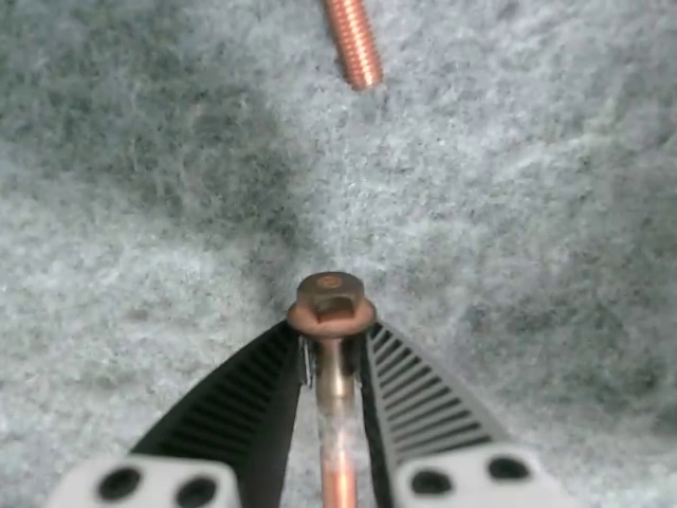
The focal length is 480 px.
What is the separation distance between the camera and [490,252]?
0.461 feet

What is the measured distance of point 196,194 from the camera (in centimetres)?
13.6

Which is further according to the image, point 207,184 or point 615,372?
point 615,372

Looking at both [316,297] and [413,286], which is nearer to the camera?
[316,297]

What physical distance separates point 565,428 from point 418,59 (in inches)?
5.09

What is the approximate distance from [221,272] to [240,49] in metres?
0.06

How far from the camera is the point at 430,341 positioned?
152mm

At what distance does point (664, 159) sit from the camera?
0.13 m

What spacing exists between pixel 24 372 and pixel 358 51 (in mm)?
146

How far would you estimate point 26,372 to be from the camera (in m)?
0.16

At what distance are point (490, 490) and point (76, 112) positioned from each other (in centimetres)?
13.1

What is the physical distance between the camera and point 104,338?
0.502 ft

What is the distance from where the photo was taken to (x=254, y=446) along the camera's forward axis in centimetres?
8.6

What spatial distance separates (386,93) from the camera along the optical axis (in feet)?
0.41

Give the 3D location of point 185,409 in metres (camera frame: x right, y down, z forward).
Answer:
(-0.029, 0.030, 0.091)

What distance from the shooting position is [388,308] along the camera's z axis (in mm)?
148

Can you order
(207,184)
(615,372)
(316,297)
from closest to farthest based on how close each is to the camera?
(316,297) → (207,184) → (615,372)

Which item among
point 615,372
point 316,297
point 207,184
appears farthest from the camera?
point 615,372

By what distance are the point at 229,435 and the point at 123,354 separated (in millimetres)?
84

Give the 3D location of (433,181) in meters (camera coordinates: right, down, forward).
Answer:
(0.026, -0.020, 0.133)

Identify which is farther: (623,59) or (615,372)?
(615,372)

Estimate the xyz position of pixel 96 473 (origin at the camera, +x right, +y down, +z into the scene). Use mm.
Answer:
(-36, 33, 72)

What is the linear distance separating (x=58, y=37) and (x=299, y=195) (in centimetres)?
7.3
